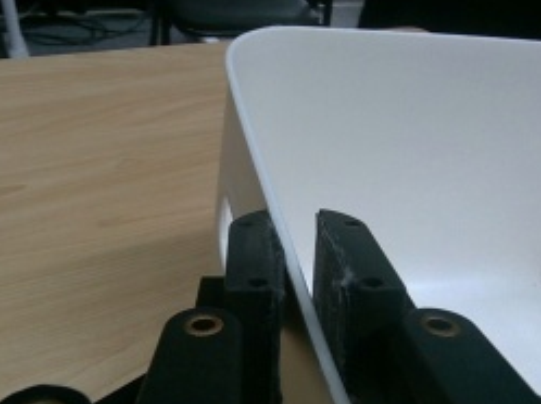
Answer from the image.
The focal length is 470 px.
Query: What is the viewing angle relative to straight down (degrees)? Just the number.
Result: 52
